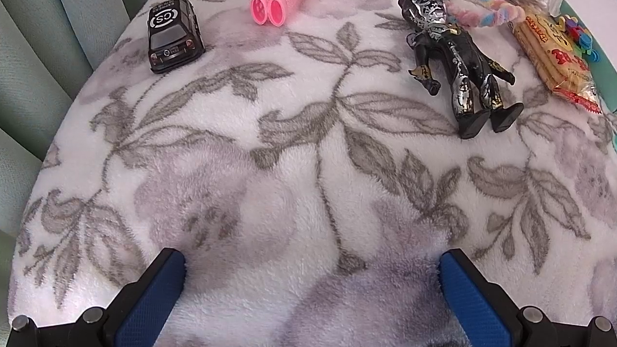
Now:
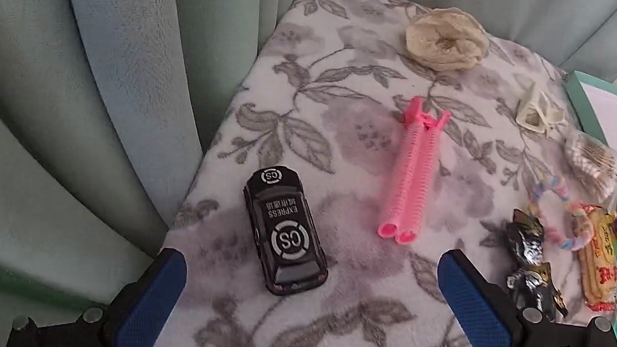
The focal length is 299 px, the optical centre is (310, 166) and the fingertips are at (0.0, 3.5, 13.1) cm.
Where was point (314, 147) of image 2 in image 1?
out of view
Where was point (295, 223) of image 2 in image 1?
[170, 9]
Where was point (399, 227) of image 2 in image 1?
[264, 2]
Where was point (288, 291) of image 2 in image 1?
[165, 64]
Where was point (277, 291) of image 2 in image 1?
[157, 66]
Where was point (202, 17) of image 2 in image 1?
out of view
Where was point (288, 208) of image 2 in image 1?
[168, 4]
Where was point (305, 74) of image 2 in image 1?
out of view
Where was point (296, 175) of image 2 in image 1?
[187, 0]
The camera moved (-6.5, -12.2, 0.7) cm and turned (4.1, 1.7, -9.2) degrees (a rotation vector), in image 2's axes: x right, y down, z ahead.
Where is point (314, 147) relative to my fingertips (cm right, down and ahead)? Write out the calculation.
Match in image 1: out of view, so can't triangulate
Depth by eye: about 19.9 cm
Right of the camera = (x - centre x) * depth / focal length = (314 - 310) * 19.9 / 299 = 0.3 cm
Down from the camera = (y - centre y) * depth / focal length = (147 - 166) * 19.9 / 299 = -1.3 cm
From the fingertips = (right, down, depth) - fingertips = (0.3, -1.3, 19.9) - (0.0, 3.5, 13.1) = (0.3, -4.8, 6.8) cm
Between the fingers? no
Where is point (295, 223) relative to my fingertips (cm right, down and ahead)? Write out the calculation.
Match in image 1: (170, 9)
Lens distortion: too large to triangulate
Depth by eye: about 14.2 cm
Right of the camera = (x - centre x) * depth / focal length = (295 - 310) * 14.2 / 299 = -0.7 cm
Down from the camera = (y - centre y) * depth / focal length = (223 - 166) * 14.2 / 299 = 2.7 cm
From the fingertips = (right, down, depth) - fingertips = (-0.7, 2.7, 14.2) - (0.0, 3.5, 13.1) = (-0.7, -0.8, 1.1) cm
Between the fingers? maybe
